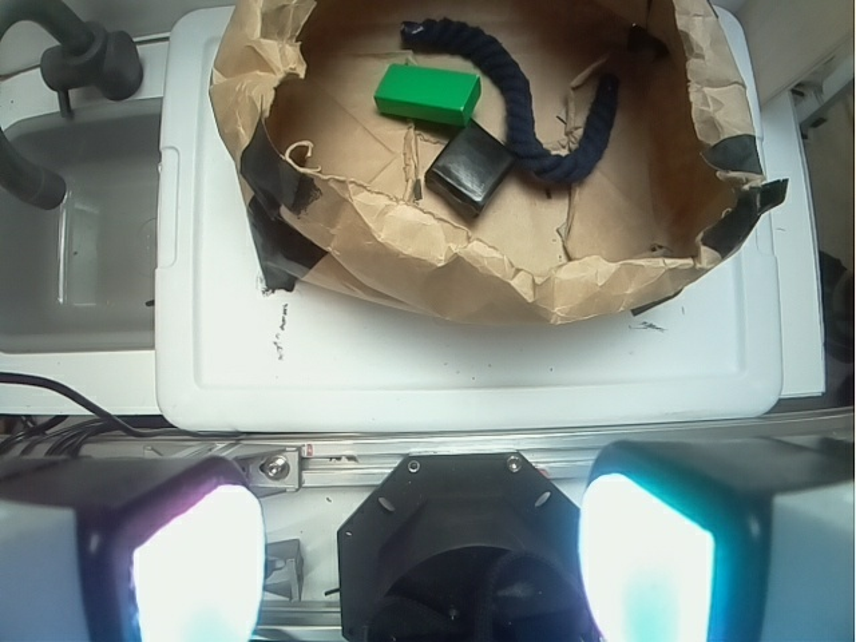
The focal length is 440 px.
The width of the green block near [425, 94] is 3.3 cm.
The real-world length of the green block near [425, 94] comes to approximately 6.3 cm.
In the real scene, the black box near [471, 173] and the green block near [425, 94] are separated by 5.7 cm, point to point.
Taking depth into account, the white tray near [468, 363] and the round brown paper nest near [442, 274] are 11.7 cm apart.
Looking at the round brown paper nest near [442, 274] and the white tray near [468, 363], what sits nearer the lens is the round brown paper nest.
